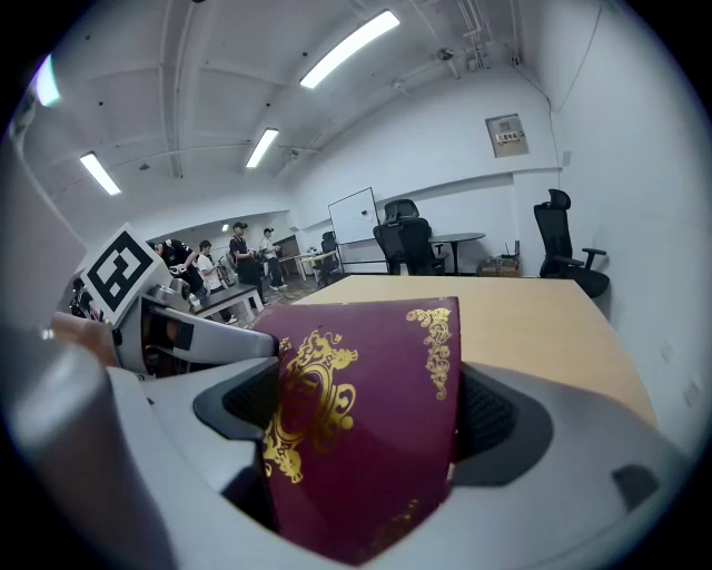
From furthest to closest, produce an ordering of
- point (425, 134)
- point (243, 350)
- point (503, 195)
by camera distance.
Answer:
point (425, 134) → point (503, 195) → point (243, 350)

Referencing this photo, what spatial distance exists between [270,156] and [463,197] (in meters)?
4.206

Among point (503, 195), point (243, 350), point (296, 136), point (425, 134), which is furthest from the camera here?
point (296, 136)

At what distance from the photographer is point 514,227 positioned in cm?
172.0

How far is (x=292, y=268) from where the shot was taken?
18.233 ft

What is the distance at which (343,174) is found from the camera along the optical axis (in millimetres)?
3108

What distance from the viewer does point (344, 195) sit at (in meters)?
3.301

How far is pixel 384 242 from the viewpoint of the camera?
149.8cm

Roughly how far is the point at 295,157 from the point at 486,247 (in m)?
4.048

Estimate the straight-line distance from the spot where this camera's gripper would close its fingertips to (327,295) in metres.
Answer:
0.630

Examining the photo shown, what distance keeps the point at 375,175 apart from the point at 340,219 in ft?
3.738

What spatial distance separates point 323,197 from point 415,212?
311.7cm

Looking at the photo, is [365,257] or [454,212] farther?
[365,257]

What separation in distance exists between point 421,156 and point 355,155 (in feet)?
4.316

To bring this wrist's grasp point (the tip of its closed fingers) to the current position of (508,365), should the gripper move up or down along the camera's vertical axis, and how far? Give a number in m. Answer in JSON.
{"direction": "down", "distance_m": 0.083}

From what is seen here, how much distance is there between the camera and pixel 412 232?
4.203 ft

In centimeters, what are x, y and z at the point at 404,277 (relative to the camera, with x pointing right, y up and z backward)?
(19.0, 1.2, -73.3)

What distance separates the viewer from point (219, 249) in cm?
373.4

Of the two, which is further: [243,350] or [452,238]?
[452,238]

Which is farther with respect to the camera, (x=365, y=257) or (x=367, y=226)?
(x=365, y=257)

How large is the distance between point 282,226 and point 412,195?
4170 mm

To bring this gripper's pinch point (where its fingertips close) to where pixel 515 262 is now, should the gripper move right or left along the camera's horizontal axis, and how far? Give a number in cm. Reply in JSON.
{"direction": "right", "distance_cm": 200.0}

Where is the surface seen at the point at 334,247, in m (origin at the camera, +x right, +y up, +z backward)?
(-0.615, 0.736, -3.681)

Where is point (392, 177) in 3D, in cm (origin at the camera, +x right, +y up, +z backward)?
(50.4, 171.7, -251.9)

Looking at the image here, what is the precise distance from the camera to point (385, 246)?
1.521 m

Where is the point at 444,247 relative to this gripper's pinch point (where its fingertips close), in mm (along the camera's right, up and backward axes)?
(1245, 546, -2239)

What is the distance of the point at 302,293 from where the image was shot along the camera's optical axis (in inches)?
140.39
